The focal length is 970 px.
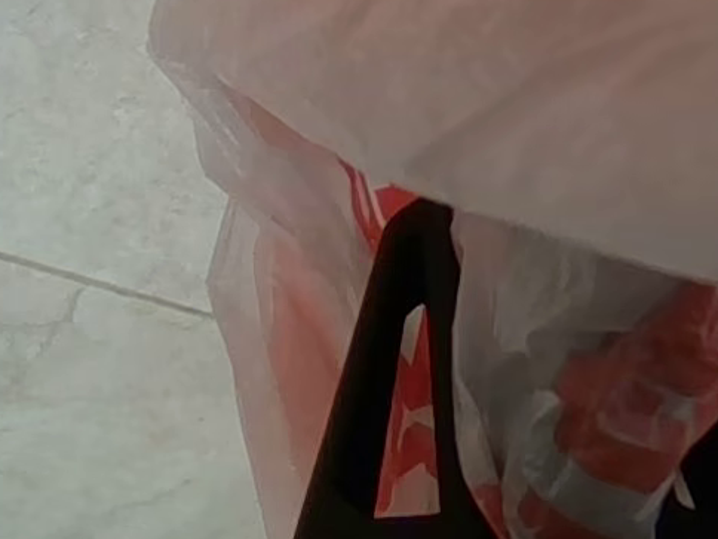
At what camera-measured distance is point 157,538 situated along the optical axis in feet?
1.390

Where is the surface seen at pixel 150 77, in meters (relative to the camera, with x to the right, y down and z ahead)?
(-0.069, -0.064, 0.331)

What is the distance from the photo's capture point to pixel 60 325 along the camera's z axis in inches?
14.57

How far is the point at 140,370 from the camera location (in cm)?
38.3

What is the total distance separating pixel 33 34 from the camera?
0.322m

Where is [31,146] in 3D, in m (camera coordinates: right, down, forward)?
(-0.111, -0.042, 0.338)

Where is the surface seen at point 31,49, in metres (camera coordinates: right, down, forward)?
(-0.106, -0.072, 0.324)

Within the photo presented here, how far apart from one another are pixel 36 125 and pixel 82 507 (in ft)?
0.544

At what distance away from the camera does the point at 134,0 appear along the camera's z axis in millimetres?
320

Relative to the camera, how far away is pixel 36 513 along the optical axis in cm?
40.9

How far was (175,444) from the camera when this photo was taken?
1.318 ft

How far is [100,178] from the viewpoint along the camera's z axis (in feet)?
1.131

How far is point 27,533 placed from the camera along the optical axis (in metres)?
0.414
